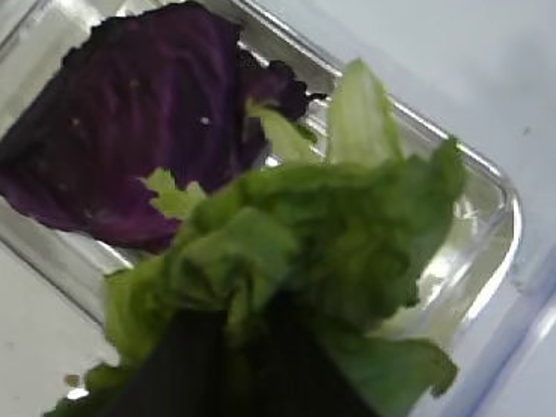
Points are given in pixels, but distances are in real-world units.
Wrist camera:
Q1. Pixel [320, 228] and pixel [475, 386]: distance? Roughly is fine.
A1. Approximately 23 cm.

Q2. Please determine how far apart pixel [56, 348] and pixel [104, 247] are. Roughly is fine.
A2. Approximately 5 cm.

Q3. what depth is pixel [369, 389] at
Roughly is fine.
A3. Approximately 11 cm.

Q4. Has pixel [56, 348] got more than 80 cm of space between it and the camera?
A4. No.

